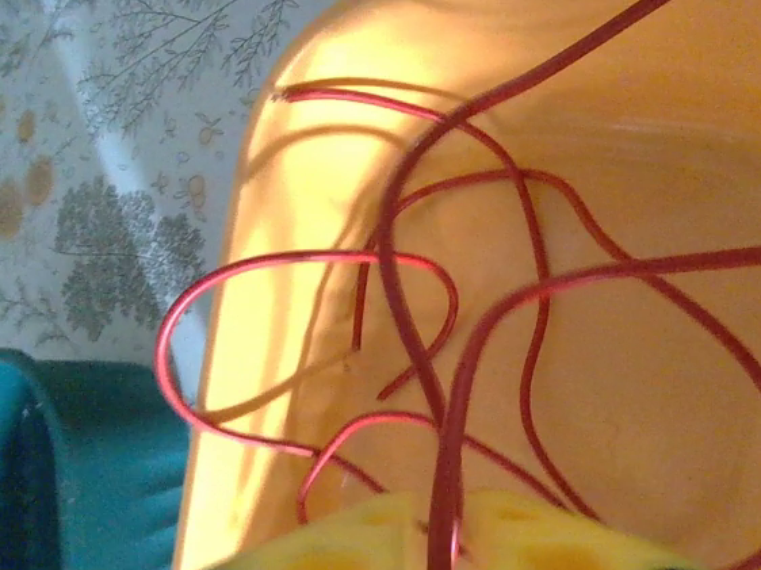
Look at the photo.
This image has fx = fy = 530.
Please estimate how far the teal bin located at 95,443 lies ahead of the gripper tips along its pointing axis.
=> I'd say 0.09 meters.
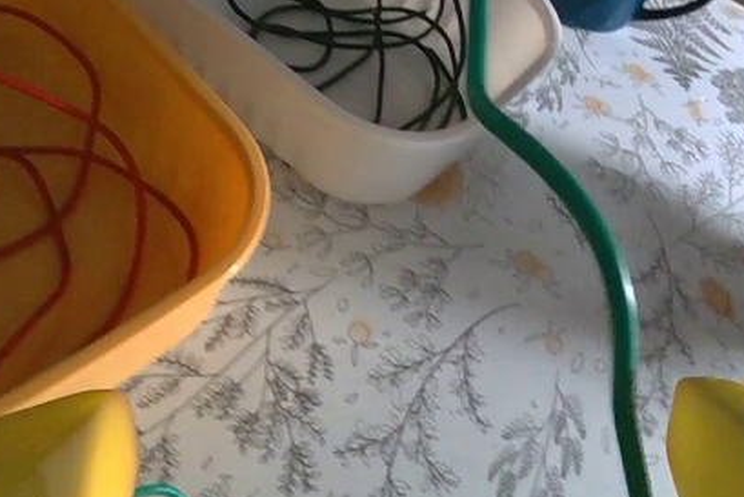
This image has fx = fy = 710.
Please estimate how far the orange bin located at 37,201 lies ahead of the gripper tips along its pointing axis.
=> I'd say 0.18 meters.
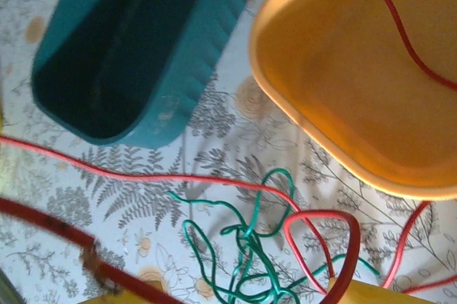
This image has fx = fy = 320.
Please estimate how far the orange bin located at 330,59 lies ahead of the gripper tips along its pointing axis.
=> I'd say 0.18 meters.
